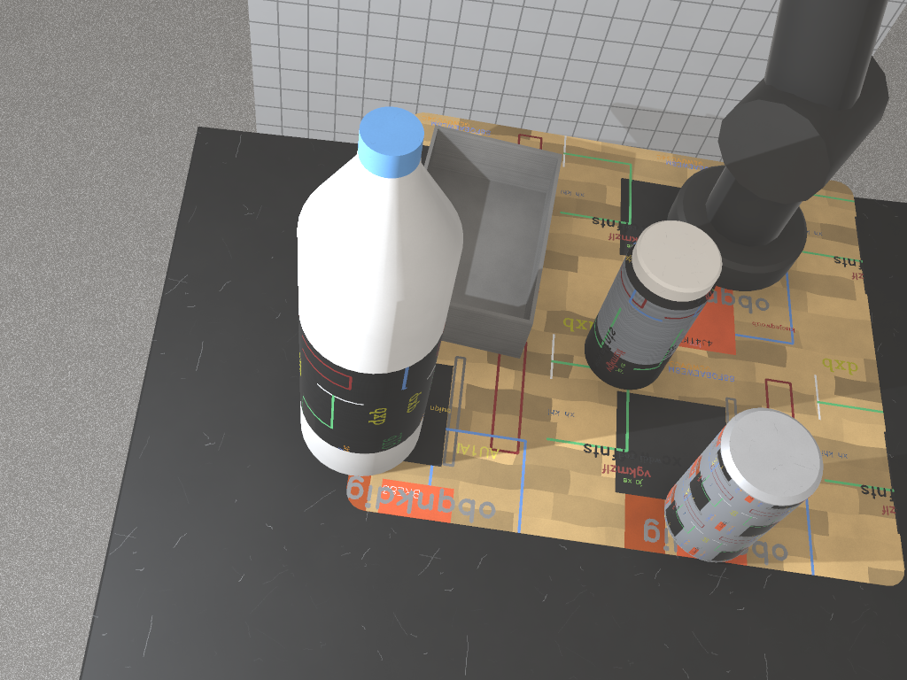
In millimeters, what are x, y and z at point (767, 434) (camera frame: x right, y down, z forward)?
(197, 59, 615)

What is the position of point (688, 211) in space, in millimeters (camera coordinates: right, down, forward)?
(195, -107, 813)

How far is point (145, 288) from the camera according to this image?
1835 millimetres

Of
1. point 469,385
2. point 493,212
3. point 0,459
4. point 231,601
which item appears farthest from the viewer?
point 0,459

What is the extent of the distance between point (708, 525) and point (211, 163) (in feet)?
1.61

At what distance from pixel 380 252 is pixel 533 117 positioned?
2.799ft

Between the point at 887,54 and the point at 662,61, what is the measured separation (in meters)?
1.53

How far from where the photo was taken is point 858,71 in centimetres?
65.7

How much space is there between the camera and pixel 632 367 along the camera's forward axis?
0.72m

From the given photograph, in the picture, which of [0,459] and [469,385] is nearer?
[469,385]

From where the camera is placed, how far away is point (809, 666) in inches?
26.36

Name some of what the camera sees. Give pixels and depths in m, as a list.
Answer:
- bottle [373, 297]: 0.496 m
- jar [652, 304]: 0.655 m

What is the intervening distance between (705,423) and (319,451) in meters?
0.30

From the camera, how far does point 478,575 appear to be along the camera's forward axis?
67.2cm

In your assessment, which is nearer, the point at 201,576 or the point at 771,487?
the point at 771,487

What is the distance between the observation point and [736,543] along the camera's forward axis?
65.8cm

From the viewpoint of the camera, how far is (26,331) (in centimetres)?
175.9

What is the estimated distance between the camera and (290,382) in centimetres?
72.8
